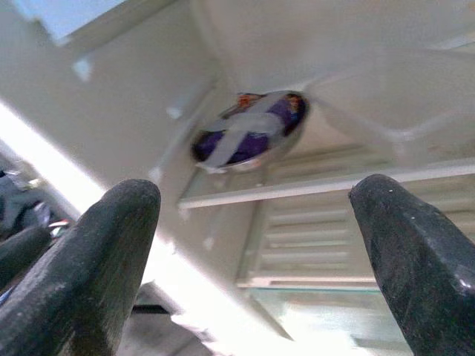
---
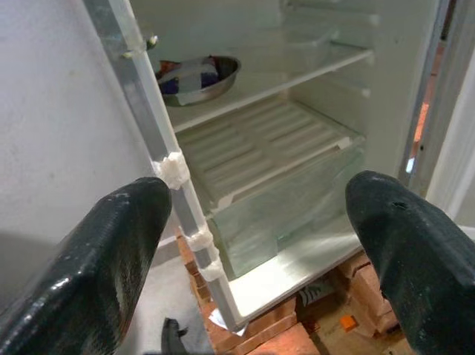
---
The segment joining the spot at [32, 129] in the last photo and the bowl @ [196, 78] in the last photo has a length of 18 inches.
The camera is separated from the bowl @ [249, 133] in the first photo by 13 inches.
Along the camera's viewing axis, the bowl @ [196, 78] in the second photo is 18 inches out.
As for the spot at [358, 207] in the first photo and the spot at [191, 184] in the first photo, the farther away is the spot at [191, 184] in the first photo.
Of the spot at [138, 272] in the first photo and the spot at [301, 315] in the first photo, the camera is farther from the spot at [301, 315] in the first photo.
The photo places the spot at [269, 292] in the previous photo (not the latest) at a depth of 17 inches.
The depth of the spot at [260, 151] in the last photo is 24 inches.
